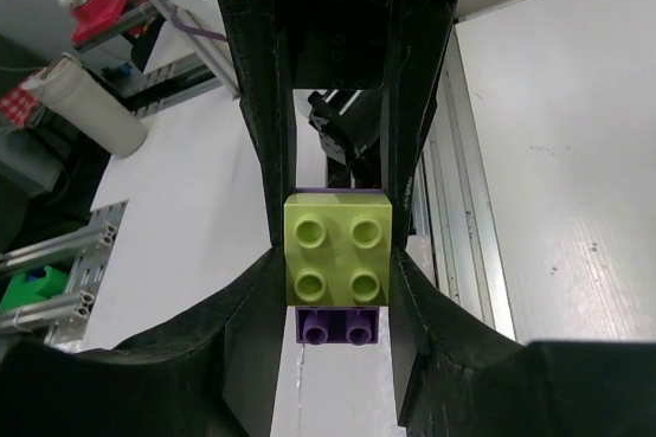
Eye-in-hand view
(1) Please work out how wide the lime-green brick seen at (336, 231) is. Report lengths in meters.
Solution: 0.031 meters wide.
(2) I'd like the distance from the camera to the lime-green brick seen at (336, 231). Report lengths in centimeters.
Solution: The camera is 13.8 centimeters from the lime-green brick seen at (336, 231).
